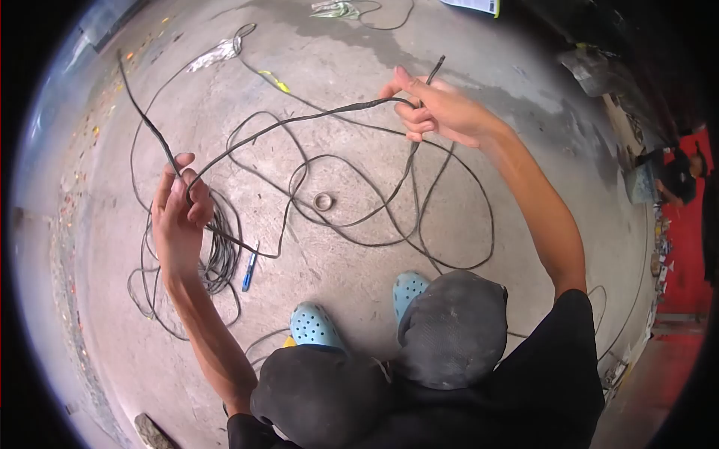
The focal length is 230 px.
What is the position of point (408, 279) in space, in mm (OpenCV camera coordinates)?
(111, 131, 588)

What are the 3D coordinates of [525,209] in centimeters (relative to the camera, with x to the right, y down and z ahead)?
(21.5, -2.7, 25.8)

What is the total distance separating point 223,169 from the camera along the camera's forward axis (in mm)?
619

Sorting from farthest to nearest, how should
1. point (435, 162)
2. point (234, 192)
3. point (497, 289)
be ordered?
point (435, 162) > point (234, 192) > point (497, 289)

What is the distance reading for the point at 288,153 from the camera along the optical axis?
64.8 cm

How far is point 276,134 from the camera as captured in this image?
65.1 centimetres

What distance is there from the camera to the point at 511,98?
0.74 m

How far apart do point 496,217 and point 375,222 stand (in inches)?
16.28

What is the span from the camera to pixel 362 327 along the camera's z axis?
2.018 ft

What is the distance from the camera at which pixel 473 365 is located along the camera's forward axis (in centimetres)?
16.9

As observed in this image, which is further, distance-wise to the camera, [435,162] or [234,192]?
[435,162]

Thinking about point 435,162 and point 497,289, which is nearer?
point 497,289

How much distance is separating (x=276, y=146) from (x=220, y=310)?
1.749 ft

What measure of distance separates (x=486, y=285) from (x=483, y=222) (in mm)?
550

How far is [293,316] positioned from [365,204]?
36.7 centimetres

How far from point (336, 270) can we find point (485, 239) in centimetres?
47.7

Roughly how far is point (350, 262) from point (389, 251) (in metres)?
0.11

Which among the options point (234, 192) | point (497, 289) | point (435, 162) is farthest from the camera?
point (435, 162)

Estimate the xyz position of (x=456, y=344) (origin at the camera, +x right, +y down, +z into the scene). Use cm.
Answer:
(7.8, 9.9, 17.1)

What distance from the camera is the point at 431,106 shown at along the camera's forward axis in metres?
0.21

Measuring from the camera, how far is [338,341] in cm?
56.9

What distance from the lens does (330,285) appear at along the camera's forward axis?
619 millimetres
